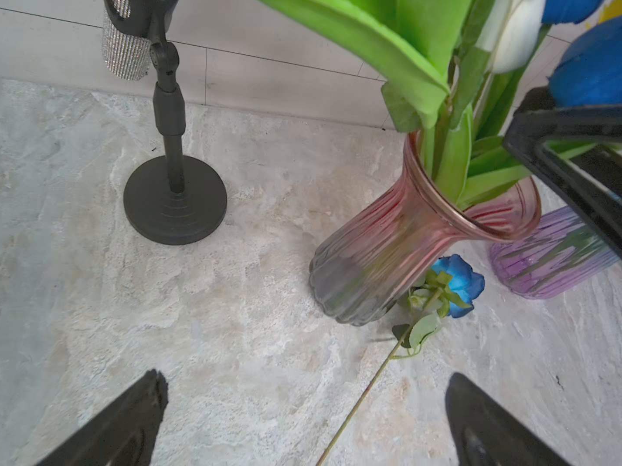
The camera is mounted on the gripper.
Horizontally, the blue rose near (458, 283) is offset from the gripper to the right.
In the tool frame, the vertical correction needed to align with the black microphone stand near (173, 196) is 1.8 inches down.
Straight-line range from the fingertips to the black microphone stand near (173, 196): 11.5 inches.
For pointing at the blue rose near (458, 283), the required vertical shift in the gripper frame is down.
